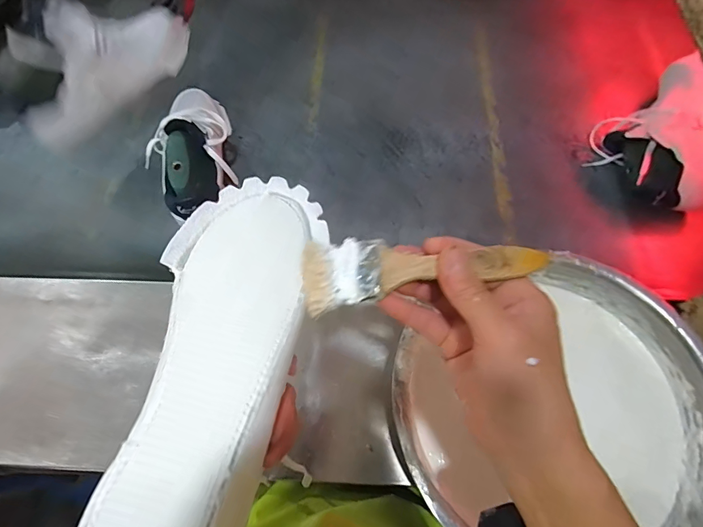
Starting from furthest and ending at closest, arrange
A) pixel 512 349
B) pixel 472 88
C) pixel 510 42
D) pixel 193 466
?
pixel 510 42 > pixel 472 88 > pixel 193 466 > pixel 512 349

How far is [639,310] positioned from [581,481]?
0.347m

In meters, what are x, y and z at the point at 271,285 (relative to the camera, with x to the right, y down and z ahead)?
(-0.055, 0.015, 0.272)

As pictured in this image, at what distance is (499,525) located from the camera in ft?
0.850

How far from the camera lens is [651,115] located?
63.4 centimetres

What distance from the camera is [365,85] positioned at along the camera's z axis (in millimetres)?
739

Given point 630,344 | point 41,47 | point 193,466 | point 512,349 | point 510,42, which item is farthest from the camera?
point 510,42

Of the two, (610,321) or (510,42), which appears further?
(510,42)

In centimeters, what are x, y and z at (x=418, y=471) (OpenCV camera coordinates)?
(6.3, 19.8, 37.6)

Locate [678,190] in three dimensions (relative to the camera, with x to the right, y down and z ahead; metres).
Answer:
(0.475, -0.107, 0.574)

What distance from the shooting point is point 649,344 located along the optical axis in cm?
45.4

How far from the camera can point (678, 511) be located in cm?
38.8

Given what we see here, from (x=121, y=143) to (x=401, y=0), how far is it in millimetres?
627

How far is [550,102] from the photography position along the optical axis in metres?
0.736

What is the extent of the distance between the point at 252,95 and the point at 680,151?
0.717 meters

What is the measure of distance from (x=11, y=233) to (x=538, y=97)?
943 millimetres

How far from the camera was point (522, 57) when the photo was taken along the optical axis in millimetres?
801

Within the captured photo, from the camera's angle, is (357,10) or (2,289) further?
(357,10)

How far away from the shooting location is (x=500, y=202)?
2.104ft

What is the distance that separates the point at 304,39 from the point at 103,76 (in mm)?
423

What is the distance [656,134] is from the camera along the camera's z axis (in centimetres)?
60.2

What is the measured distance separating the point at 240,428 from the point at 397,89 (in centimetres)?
67.3

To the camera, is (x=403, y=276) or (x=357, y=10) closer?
(x=403, y=276)
